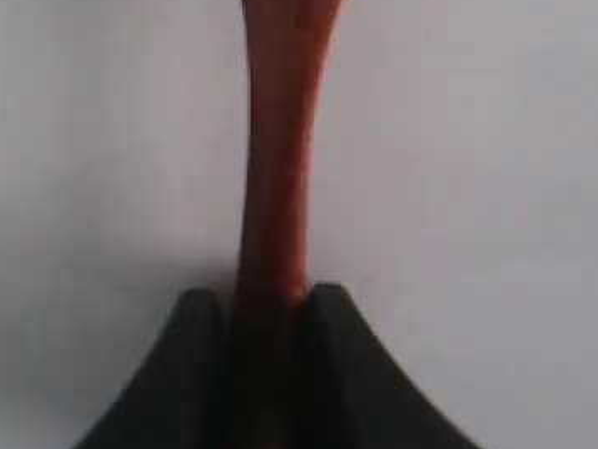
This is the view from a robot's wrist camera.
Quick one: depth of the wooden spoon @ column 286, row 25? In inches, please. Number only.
3.8

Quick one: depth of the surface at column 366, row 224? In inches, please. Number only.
5.0

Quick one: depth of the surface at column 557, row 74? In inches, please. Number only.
4.8

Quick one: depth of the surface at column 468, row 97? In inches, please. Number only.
4.8

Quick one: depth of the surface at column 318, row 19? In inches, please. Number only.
3.8

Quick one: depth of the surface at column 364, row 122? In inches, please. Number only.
4.8

